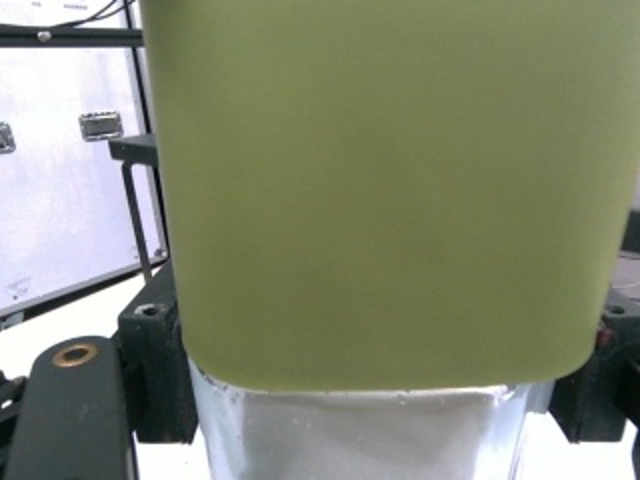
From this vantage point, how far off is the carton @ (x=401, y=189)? 5.2 cm
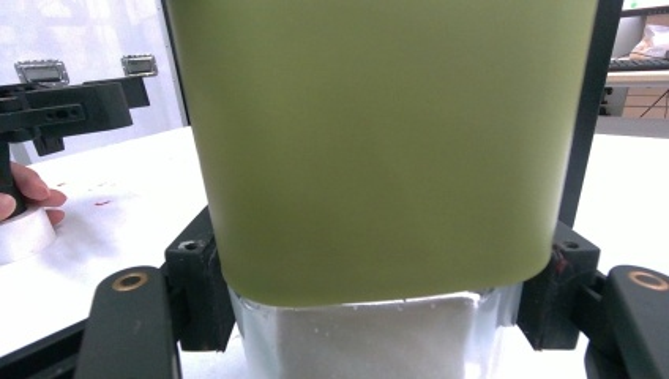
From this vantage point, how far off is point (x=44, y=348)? 6.0 cm
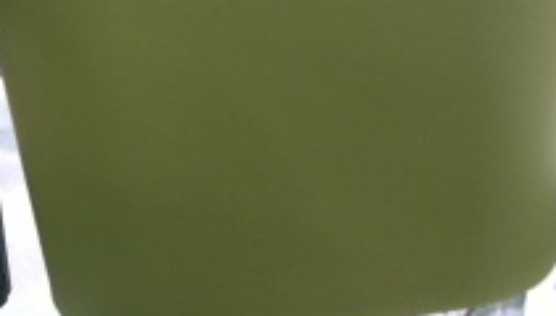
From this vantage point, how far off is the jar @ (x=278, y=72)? 4.9 cm
